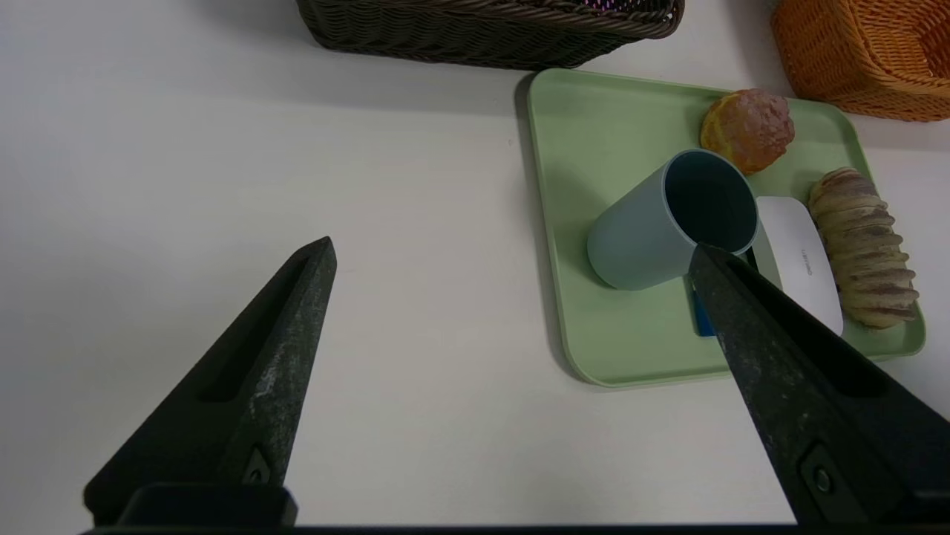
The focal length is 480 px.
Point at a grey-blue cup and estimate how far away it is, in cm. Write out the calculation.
Location: (687, 209)
Edges: (587, 250), (748, 188)
Apparent size = √((748 - 587)² + (250 - 188)²) = 173 px
Real size ≈ 11.3 cm
Depth = focal length × real size / apparent size = 480 × 11.3 / 173 = 31.4 cm
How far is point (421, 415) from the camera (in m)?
0.307
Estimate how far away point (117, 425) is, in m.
0.260
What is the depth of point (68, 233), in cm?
28.1
